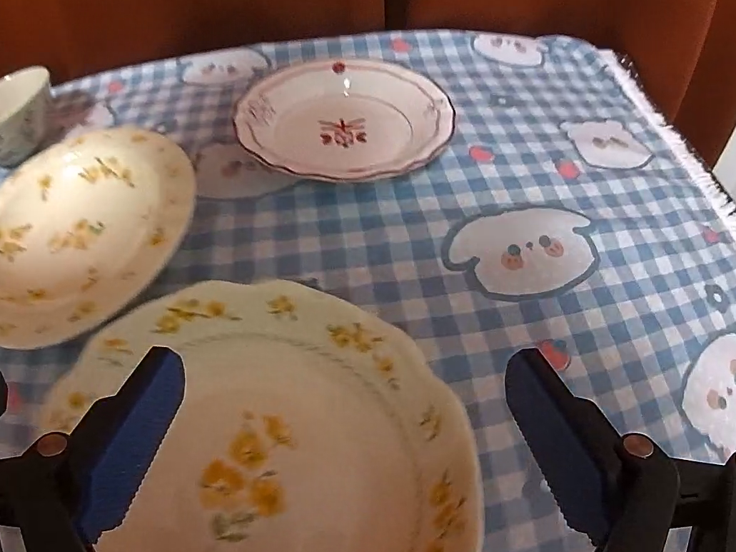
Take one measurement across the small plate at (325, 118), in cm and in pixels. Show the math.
Physical size: about 17.4 cm
Edge pixels: (234, 123), (454, 117)
Size in pixels = sqrt((454 - 234)^2 + (123 - 117)^2) = 220 px
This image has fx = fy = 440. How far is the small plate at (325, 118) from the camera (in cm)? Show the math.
Distance = focal length * physical size / size in pixels = 440 * 17.4 / 220 = 34.8 cm
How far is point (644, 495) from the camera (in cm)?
5.2
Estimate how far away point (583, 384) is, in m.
0.221
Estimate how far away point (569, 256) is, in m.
0.283
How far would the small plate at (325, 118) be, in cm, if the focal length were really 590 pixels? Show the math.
Distance = focal length * physical size / size in pixels = 590 * 17.4 / 220 = 46.7 cm
